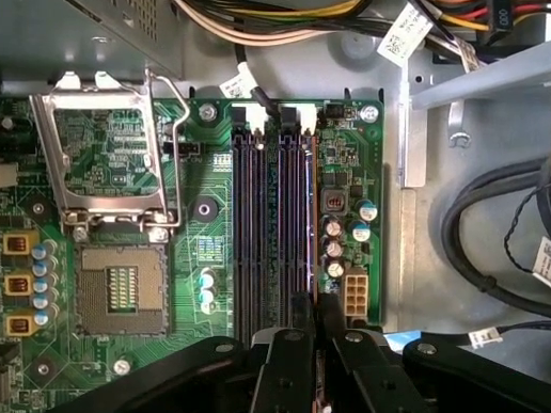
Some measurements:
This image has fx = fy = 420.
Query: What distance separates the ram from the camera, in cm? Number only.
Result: 18.4
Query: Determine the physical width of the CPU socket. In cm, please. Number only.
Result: 4.0
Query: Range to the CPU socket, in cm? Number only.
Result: 19.2
